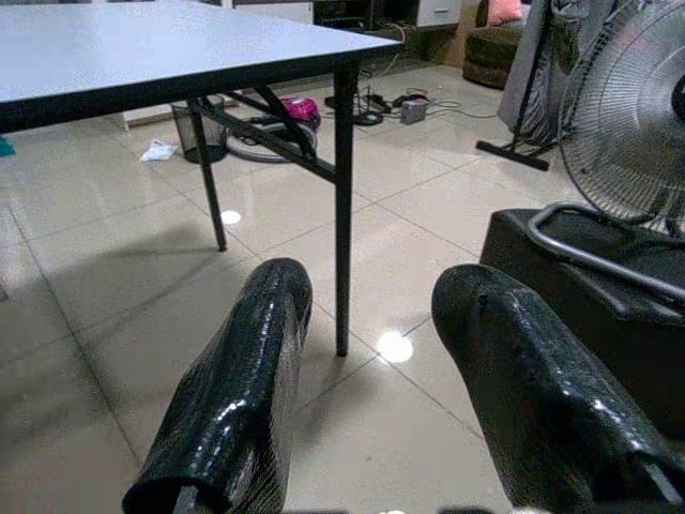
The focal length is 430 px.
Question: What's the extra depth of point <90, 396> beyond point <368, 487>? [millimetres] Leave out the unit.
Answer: 131

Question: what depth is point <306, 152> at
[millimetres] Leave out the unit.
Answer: 818

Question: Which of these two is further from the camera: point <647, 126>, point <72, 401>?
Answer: point <72, 401>

